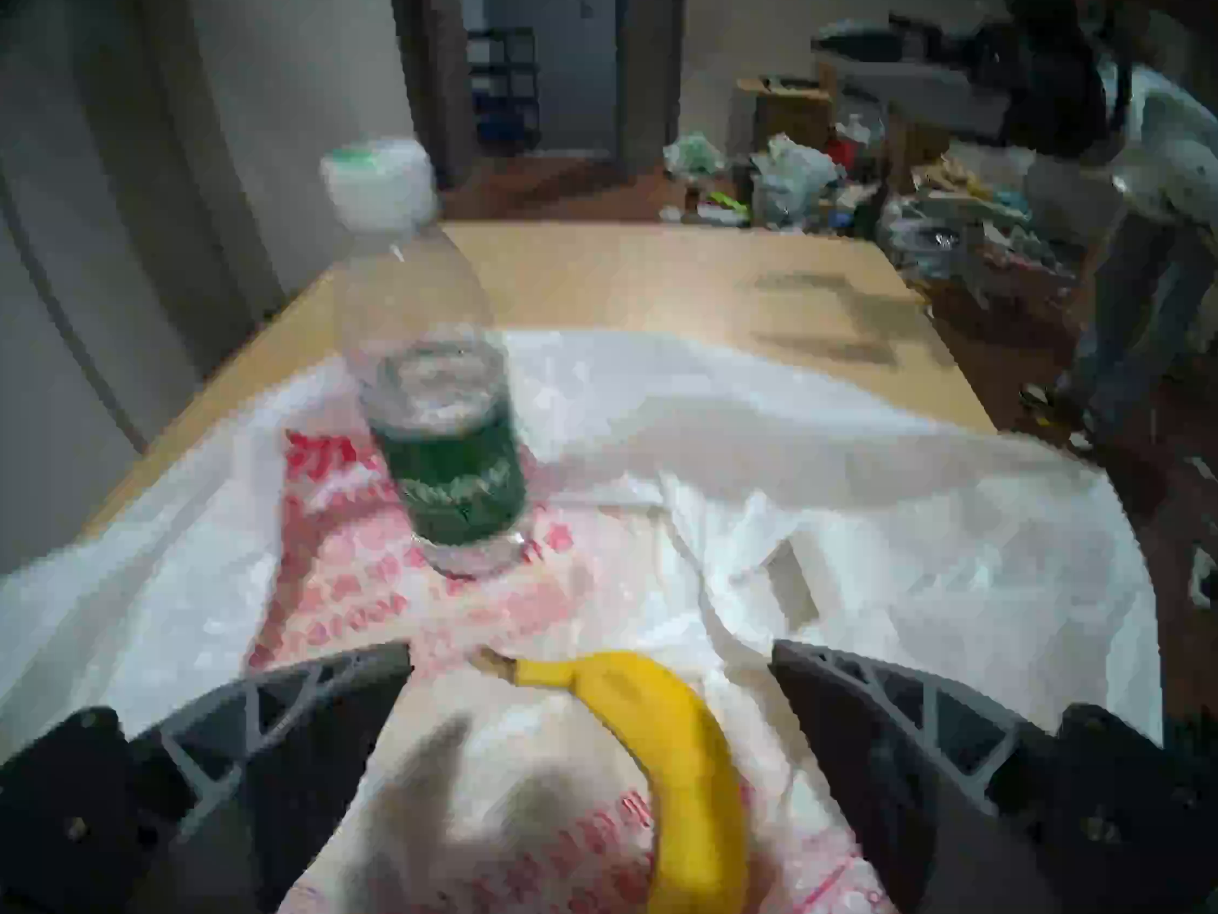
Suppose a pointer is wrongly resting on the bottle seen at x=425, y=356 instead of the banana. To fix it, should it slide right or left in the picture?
Right.
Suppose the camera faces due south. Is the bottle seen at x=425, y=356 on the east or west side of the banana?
East.
